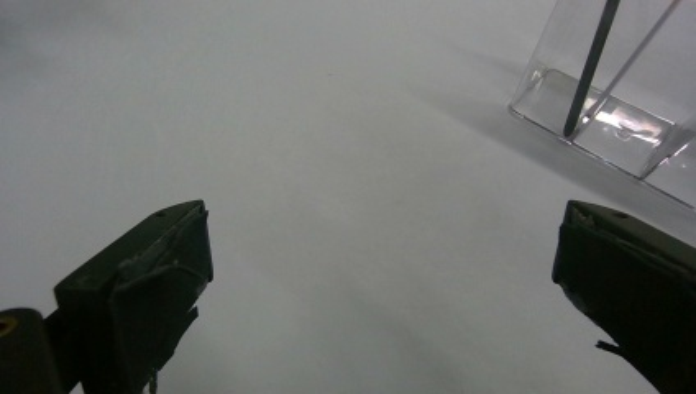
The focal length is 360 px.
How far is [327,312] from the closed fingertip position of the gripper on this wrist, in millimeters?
77

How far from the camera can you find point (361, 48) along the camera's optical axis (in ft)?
0.89

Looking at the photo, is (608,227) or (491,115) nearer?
(608,227)

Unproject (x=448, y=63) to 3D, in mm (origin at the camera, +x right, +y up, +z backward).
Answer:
(74, 98, -261)

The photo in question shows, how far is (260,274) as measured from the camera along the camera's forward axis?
180 millimetres

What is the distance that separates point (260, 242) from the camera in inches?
7.48

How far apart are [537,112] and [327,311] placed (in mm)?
183

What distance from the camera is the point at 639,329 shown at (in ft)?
0.22

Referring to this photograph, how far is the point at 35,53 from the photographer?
285 mm

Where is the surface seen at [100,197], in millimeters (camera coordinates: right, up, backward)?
(-145, -1, -209)

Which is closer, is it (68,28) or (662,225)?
(662,225)

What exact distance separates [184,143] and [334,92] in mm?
104

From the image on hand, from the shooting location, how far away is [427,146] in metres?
0.22

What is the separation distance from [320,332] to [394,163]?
0.10 meters

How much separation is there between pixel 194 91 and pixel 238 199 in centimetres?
10.3

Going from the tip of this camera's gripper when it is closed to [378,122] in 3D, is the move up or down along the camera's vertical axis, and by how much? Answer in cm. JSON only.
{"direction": "up", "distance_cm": 5.5}

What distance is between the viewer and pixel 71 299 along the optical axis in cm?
5.6

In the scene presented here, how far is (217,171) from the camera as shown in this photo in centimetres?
21.6

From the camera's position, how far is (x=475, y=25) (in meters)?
0.28

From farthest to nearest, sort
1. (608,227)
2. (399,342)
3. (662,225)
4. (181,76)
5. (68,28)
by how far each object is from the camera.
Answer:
1. (68,28)
2. (181,76)
3. (662,225)
4. (399,342)
5. (608,227)

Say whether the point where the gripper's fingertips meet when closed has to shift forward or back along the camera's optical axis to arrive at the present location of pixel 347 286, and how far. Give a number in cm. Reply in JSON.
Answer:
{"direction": "forward", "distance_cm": 6.3}

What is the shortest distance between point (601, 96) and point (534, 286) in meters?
0.15

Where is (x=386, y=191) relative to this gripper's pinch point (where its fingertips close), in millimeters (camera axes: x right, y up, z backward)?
(13, 10, -91)

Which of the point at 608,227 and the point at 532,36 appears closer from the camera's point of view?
the point at 608,227

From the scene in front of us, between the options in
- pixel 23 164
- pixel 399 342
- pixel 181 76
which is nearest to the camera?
pixel 399 342

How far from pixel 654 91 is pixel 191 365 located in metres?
0.32

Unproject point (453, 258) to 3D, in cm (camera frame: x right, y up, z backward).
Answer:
(5.4, -3.2, -18.1)
